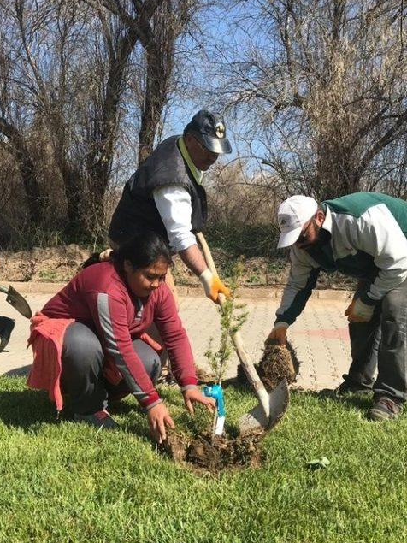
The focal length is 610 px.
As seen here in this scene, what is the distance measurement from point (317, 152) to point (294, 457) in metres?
8.43

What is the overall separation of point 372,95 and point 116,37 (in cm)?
476

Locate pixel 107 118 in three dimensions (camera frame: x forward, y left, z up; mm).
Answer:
(11552, 1829, 2902)

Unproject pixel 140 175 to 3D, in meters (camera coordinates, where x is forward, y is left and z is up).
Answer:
(3.85, 0.40, 0.61)

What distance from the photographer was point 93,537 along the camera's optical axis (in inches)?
89.2

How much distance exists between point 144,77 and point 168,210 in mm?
8584

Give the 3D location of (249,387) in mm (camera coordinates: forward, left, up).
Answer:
(4534, -343, -875)

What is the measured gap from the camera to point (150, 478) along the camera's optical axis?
2.76 metres

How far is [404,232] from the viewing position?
13.2ft

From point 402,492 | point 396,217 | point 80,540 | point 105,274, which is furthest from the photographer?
point 396,217

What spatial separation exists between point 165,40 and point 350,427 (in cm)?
956

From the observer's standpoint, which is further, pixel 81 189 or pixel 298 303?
pixel 81 189

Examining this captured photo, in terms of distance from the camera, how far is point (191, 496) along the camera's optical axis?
260cm

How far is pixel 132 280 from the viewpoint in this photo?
337cm

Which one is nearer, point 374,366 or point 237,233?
point 374,366

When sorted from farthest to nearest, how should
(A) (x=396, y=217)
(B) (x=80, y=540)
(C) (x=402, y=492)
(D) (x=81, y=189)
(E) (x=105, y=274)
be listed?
(D) (x=81, y=189) → (A) (x=396, y=217) → (E) (x=105, y=274) → (C) (x=402, y=492) → (B) (x=80, y=540)

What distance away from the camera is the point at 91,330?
3492mm

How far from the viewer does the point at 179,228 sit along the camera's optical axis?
142 inches

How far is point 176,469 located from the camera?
287 centimetres

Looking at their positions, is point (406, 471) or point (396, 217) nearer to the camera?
point (406, 471)

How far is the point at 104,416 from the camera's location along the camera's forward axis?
3553mm

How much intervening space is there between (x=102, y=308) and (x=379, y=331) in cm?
224

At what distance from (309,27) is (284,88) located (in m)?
1.13
